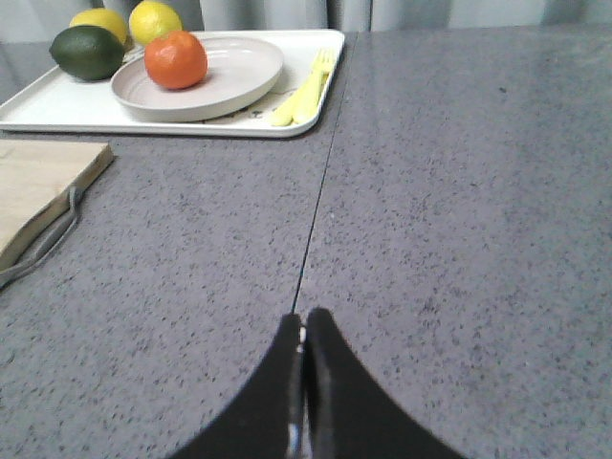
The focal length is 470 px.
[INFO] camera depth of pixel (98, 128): 50 centimetres
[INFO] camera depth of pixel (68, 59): 58 centimetres
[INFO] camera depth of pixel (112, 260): 35 centimetres
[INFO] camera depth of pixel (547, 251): 32 centimetres
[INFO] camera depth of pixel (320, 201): 38 centimetres
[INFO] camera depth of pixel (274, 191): 40 centimetres
